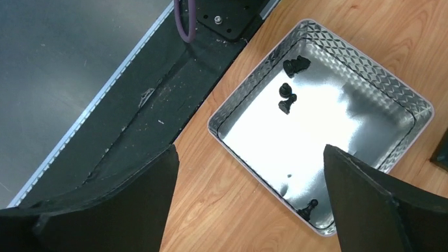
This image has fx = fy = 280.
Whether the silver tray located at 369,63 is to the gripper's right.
yes
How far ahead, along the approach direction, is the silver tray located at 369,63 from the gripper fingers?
About 15.8 cm along the axis.
